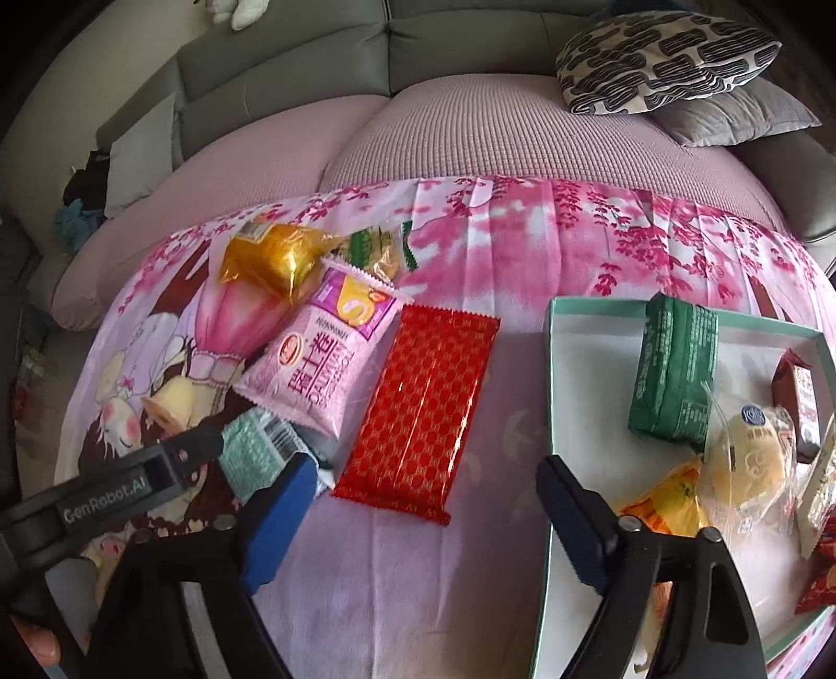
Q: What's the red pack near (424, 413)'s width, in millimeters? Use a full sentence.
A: The width across the red pack near (424, 413) works out to 54 millimeters.
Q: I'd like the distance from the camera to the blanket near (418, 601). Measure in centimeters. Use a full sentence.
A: Relative to the camera, the blanket near (418, 601) sits at a depth of 12.6 centimeters.
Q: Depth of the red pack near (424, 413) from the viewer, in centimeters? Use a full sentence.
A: Looking through the camera, the red pack near (424, 413) is about 16.0 centimeters away.
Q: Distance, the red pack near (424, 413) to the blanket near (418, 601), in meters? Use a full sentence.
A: The segment joining the red pack near (424, 413) and the blanket near (418, 601) has a length of 0.096 meters.
